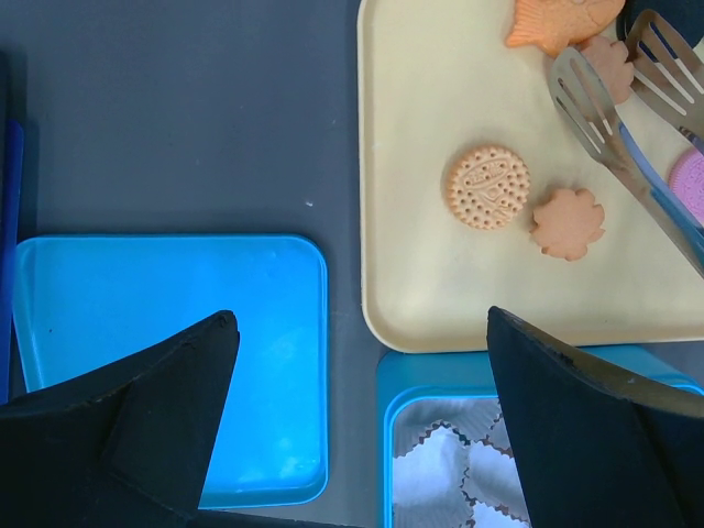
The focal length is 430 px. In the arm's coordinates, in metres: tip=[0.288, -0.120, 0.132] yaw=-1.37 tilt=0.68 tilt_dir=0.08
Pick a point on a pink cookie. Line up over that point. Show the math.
Pink cookie: at (685, 178)
Where the gripper would land: (345, 258)
Gap right in the picture ~ 0.207 m
Gap up in the picture ~ 0.047 m
Picture right, in the arm's axes = (cos(yaw), sin(yaw)) = (cos(-1.37), sin(-1.37)) = (0.199, -0.980)
Picture up, in the arm's axes = (-sin(yaw), cos(yaw)) = (0.980, 0.199)
Move = gap right * picture right + gap up * picture up = 0.207 * (0.199, -0.980) + 0.047 * (0.980, 0.199) = (0.087, -0.194) m
Goal = tip + move = (0.288, -0.120) + (0.087, -0.194) = (0.375, -0.314) m
Length of the move = sqrt(0.087**2 + (-0.194)**2) = 0.213 m
Lined up already (within 0.02 m)? 0.213 >= 0.02, so no
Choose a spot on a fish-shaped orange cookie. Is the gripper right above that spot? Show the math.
Fish-shaped orange cookie: at (551, 24)
Where the gripper would land: (345, 258)
Gap right in the picture ~ 0.112 m
Gap up in the picture ~ 0.128 m
Picture right, in the arm's axes = (cos(yaw), sin(yaw)) = (cos(-1.37), sin(-1.37)) = (0.199, -0.980)
Picture up, in the arm's axes = (-sin(yaw), cos(yaw)) = (0.980, 0.199)
Move = gap right * picture right + gap up * picture up = 0.112 * (0.199, -0.980) + 0.128 * (0.980, 0.199) = (0.148, -0.084) m
Goal = tip + move = (0.288, -0.120) + (0.148, -0.084) = (0.436, -0.204) m
Length of the move = sqrt(0.148**2 + (-0.084)**2) = 0.170 m
Lined up (within 0.02 m)? 0.170 >= 0.02, so no
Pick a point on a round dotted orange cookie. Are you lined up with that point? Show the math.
Round dotted orange cookie: at (487, 187)
Where the gripper would land: (345, 258)
Gap right in the picture ~ 0.083 m
Gap up in the picture ~ 0.042 m
Picture right, in the arm's axes = (cos(yaw), sin(yaw)) = (cos(-1.37), sin(-1.37)) = (0.199, -0.980)
Picture up, in the arm's axes = (-sin(yaw), cos(yaw)) = (0.980, 0.199)
Move = gap right * picture right + gap up * picture up = 0.083 * (0.199, -0.980) + 0.042 * (0.980, 0.199) = (0.058, -0.073) m
Goal = tip + move = (0.288, -0.120) + (0.058, -0.073) = (0.346, -0.193) m
Length of the move = sqrt(0.058**2 + (-0.073)**2) = 0.093 m
Lined up (within 0.02 m)? 0.093 >= 0.02, so no
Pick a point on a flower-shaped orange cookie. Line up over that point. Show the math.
Flower-shaped orange cookie: at (568, 220)
Where the gripper would land: (345, 258)
Gap right in the picture ~ 0.131 m
Gap up in the picture ~ 0.022 m
Picture right, in the arm's axes = (cos(yaw), sin(yaw)) = (cos(-1.37), sin(-1.37)) = (0.199, -0.980)
Picture up, in the arm's axes = (-sin(yaw), cos(yaw)) = (0.980, 0.199)
Move = gap right * picture right + gap up * picture up = 0.131 * (0.199, -0.980) + 0.022 * (0.980, 0.199) = (0.048, -0.124) m
Goal = tip + move = (0.288, -0.120) + (0.048, -0.124) = (0.336, -0.244) m
Length of the move = sqrt(0.048**2 + (-0.124)**2) = 0.133 m
Lined up already (within 0.02 m)? 0.133 >= 0.02, so no
